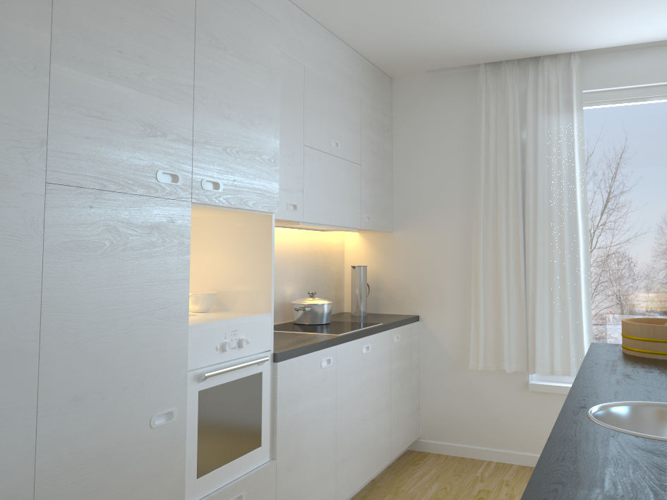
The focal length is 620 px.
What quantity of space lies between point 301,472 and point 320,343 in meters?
0.59

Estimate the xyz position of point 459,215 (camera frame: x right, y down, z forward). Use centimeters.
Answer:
(89, -25, 440)

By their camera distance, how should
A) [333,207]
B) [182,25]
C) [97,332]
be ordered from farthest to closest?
[333,207] > [182,25] > [97,332]

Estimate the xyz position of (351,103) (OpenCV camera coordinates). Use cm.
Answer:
(12, -93, 394)

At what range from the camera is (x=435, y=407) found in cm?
446

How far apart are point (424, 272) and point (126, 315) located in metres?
2.90

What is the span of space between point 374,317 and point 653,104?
2.29m

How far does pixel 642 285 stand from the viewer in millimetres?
3983

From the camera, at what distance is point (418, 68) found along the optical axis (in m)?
4.37

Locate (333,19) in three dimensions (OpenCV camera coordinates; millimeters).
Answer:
(0, -1302, 3462)

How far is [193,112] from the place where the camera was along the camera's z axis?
7.14 feet

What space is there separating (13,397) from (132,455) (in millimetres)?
485

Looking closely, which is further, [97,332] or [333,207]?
[333,207]

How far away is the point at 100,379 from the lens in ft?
5.95

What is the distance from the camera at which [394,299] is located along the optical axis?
460 cm

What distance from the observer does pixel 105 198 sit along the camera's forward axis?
71.5 inches

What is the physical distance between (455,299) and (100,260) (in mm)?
3031

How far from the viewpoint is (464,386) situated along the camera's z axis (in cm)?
437

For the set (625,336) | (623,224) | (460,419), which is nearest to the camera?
(625,336)

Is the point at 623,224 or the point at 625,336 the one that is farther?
the point at 623,224

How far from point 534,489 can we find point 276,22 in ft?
7.22

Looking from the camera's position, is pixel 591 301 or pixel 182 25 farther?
pixel 591 301

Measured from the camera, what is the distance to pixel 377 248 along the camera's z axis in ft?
15.3
